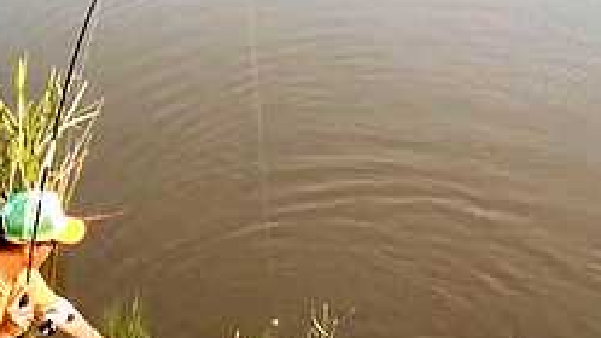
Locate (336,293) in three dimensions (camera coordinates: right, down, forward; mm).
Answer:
(206, 734, 6795)

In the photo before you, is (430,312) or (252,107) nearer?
(430,312)

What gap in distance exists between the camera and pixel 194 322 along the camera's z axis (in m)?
6.46

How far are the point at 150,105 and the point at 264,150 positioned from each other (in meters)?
1.02

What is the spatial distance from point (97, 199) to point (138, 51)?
2.16 meters

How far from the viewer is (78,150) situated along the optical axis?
6.83m

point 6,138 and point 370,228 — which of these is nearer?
point 6,138

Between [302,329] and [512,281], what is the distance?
136 centimetres

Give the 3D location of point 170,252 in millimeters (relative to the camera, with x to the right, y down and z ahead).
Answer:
(-812, 520, 7007)

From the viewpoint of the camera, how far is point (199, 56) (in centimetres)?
920

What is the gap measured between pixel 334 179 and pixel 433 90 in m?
1.56

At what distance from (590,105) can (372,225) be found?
247 cm

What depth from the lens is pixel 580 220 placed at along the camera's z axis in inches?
301

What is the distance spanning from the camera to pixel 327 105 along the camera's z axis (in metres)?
8.70

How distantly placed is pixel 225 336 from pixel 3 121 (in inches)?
68.8

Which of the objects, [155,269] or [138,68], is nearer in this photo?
[155,269]

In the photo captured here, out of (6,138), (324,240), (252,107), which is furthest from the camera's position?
(252,107)

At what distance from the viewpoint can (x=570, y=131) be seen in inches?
340

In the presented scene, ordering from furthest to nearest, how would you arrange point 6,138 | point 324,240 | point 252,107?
point 252,107, point 324,240, point 6,138

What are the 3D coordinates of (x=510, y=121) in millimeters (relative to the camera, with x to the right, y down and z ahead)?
(1546, -355, 8669)

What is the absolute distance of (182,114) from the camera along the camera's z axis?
842 centimetres

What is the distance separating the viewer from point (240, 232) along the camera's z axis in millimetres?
7247

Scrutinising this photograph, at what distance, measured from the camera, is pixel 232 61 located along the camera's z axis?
30.1ft
